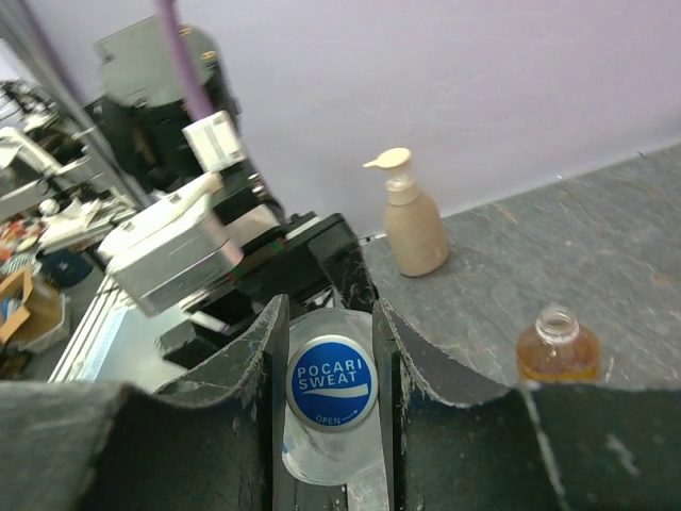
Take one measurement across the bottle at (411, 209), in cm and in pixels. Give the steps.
Real size ≈ 7.9 cm
Endpoints: (384, 219), (434, 202)
Apparent size = √((434 - 384)² + (219 - 202)²) = 53 px
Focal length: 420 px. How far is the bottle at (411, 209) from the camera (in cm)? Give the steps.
Distance = focal length × real size / apparent size = 420 × 7.9 / 53 = 62.6 cm
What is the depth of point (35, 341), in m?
2.320
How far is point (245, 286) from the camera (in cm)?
20.3
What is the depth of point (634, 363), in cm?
46.5
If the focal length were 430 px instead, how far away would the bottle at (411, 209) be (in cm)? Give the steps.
Distance = focal length × real size / apparent size = 430 × 7.9 / 53 = 64.1 cm
